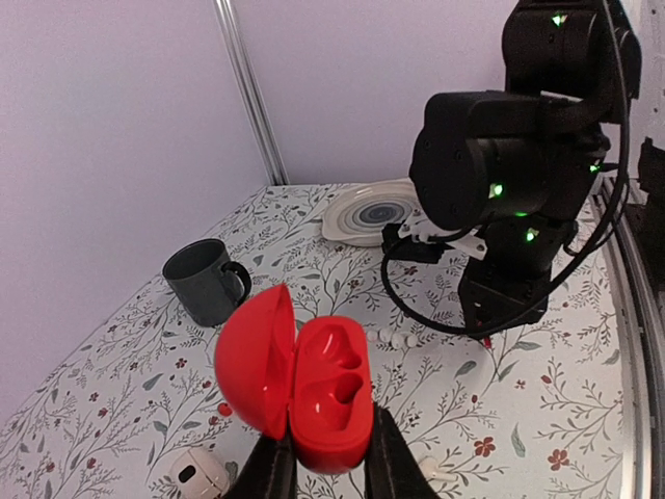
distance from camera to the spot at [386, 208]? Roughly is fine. Approx. 0.58m.
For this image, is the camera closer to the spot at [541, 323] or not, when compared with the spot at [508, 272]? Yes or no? No.
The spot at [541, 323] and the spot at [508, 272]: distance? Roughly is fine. Approx. 0.14m.
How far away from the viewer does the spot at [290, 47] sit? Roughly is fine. Approx. 0.66m.
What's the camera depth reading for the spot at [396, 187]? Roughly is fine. Approx. 0.62m.
